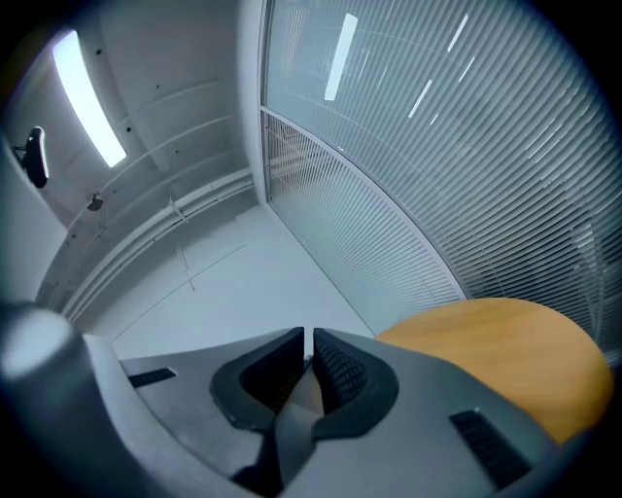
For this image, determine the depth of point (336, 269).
122 cm.
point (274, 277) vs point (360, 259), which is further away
Point (274, 277).
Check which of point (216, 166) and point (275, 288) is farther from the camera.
Point (216, 166).
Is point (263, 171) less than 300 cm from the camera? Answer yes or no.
Yes.
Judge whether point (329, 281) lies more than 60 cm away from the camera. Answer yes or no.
Yes.
